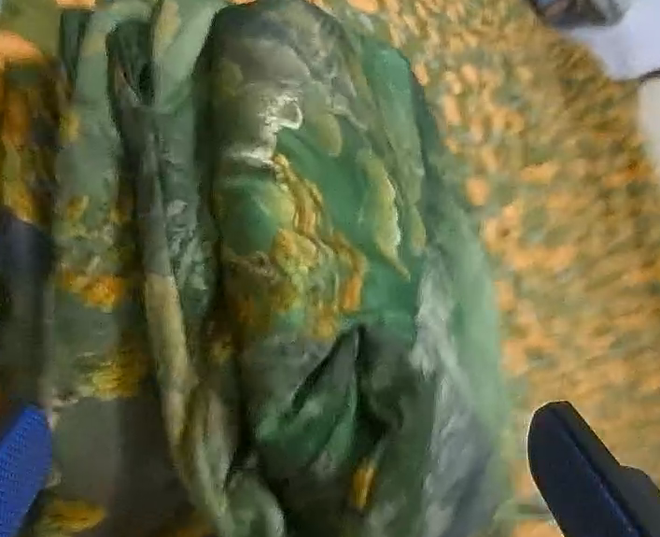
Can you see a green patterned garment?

yes

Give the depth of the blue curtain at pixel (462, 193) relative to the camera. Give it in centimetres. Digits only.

not in this picture

